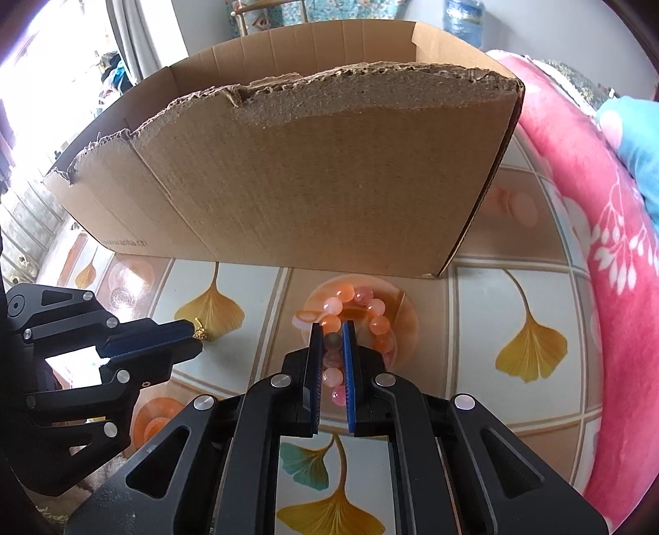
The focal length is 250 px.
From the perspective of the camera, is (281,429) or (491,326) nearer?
(281,429)

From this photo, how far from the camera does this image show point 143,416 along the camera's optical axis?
0.385 ft

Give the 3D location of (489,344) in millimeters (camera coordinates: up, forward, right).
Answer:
(-38, 120, 84)

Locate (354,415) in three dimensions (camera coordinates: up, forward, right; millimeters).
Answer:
(-42, 70, 5)

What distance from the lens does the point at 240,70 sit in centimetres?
19.5

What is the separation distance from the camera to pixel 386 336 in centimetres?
12.7

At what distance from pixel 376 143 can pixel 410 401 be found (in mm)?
80

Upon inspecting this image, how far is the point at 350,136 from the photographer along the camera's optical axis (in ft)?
0.23

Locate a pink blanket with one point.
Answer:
(609,246)

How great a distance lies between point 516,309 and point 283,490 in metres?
0.17

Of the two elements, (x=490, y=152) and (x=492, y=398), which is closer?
(x=490, y=152)

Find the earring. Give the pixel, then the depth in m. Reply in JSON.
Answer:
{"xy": [201, 331], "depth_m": 0.141}

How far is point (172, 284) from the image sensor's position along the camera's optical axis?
160 mm

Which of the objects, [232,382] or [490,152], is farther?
[232,382]

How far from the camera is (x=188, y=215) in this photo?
12.3 centimetres

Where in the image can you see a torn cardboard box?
(312, 185)

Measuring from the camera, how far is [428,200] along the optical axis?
0.296 feet

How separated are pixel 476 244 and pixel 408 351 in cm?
8.5

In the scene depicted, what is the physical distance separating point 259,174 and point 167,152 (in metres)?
0.05

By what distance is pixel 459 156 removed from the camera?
0.07 m
